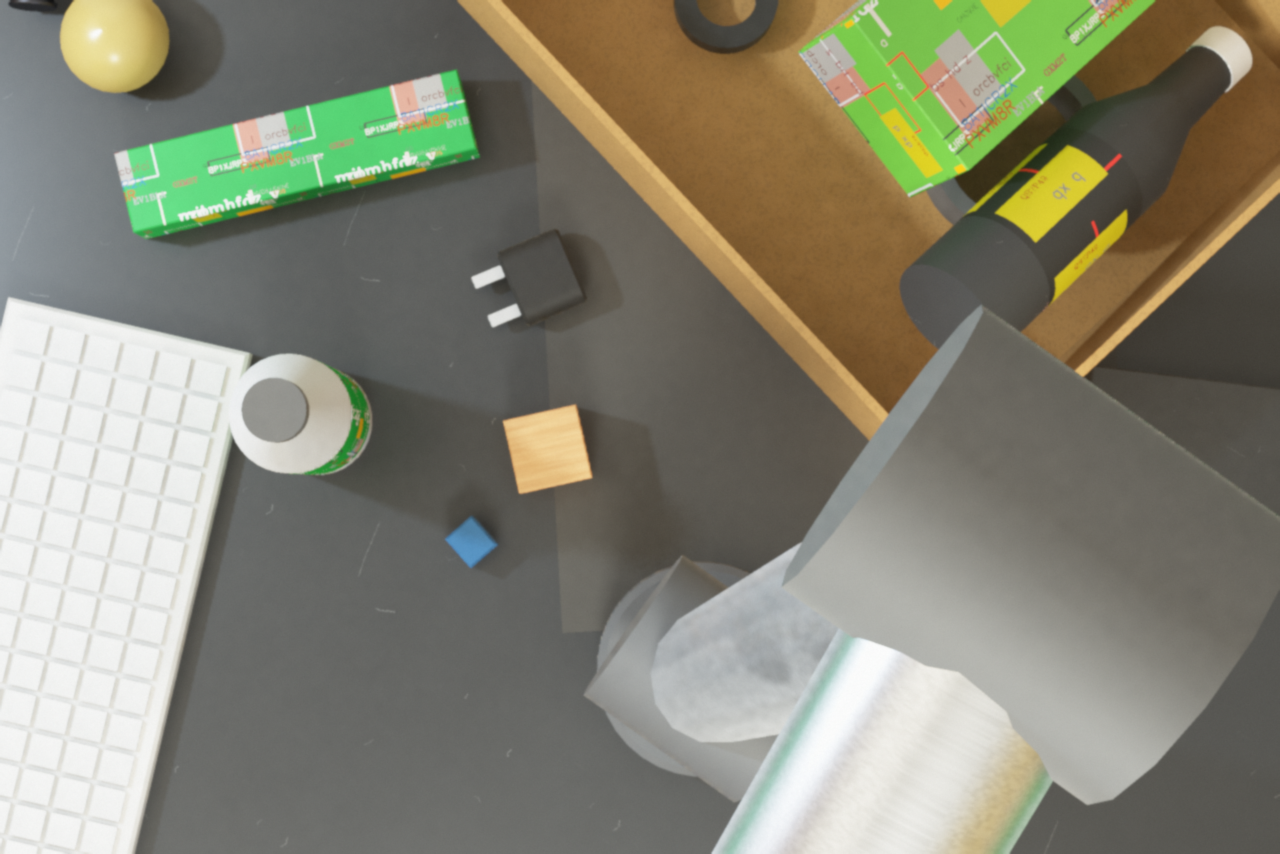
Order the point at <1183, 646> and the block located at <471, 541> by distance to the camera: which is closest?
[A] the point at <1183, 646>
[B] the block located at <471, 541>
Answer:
A
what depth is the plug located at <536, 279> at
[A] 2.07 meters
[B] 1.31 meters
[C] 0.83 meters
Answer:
B
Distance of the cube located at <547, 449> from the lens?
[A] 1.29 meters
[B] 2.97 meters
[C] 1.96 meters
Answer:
A
